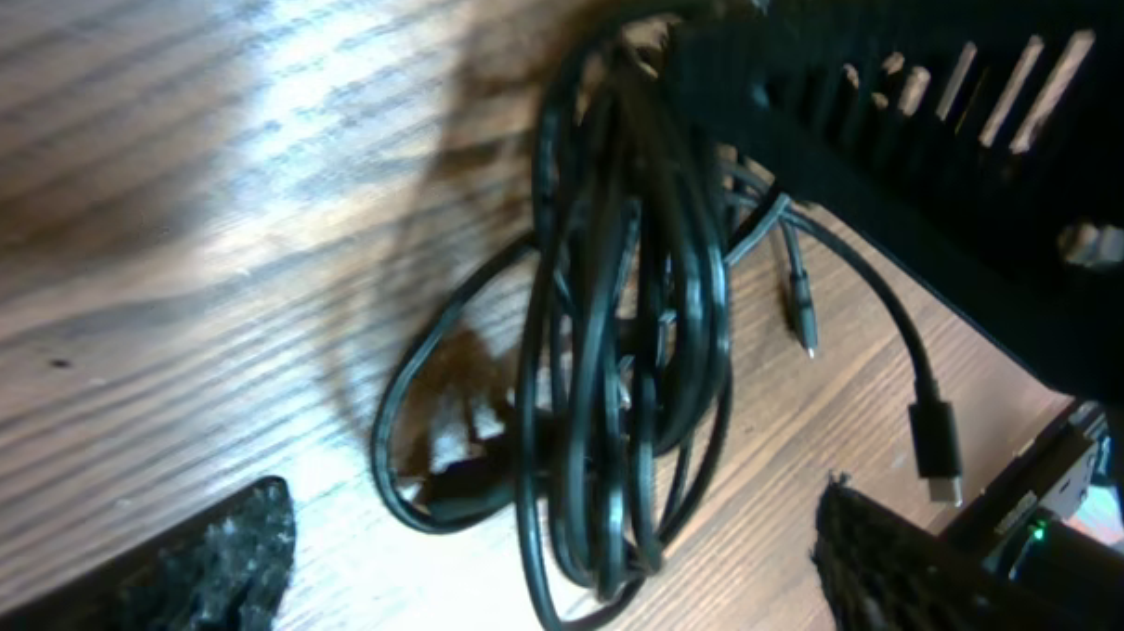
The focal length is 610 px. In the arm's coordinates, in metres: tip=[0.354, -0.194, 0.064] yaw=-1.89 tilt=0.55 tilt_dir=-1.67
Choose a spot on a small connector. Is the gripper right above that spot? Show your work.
Small connector: pixel (935, 448)
Spot straight below the gripper: (411, 346)
Offset right in the picture ≈ 0.112 m
Offset up in the picture ≈ -0.023 m
Picture right, in the arm's axes = (cos(yaw), sin(yaw)) = (cos(-1.89), sin(-1.89)) = (-0.314, -0.949)
Picture up, in the arm's axes = (-sin(yaw), cos(yaw)) = (0.949, -0.314)
Move = offset right * picture right + offset up * picture up = 0.112 * (-0.314, -0.949) + (-0.023) * (0.949, -0.314) = (-0.057, -0.099) m
New position = tip + move = (0.354, -0.194) + (-0.057, -0.099) = (0.297, -0.293) m
Length of the move = sqrt((-0.057)^2 + (-0.099)^2) = 0.114 m
Lined up (within 0.02 m)? 0.114 >= 0.02, so no
